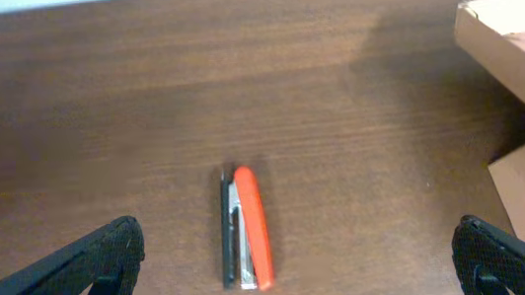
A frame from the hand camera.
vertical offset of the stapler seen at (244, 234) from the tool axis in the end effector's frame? down: 143 millimetres
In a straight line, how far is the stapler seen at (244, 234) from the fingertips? 204 millimetres
